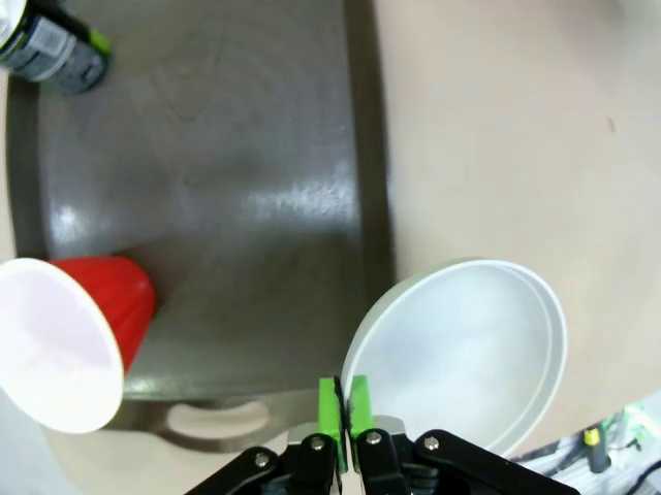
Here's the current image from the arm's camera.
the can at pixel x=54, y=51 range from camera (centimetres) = 16
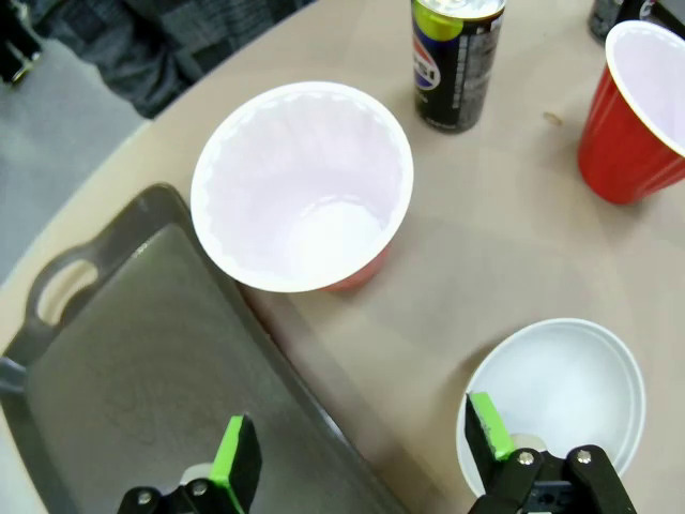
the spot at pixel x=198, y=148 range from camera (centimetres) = 28
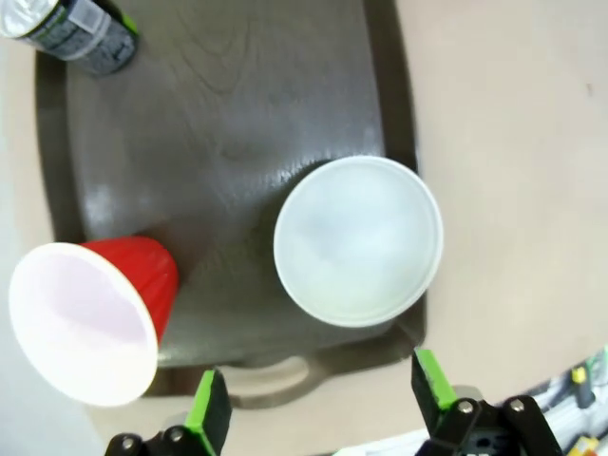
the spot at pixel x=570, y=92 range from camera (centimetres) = 30
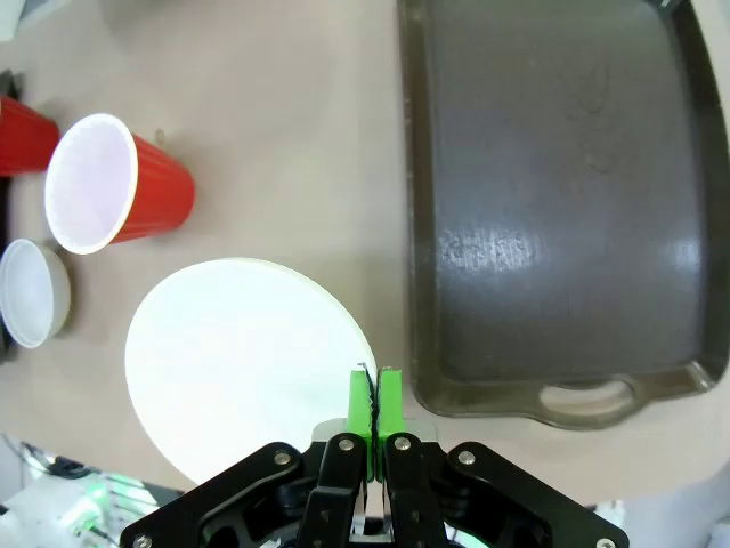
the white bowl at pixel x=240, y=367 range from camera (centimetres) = 18
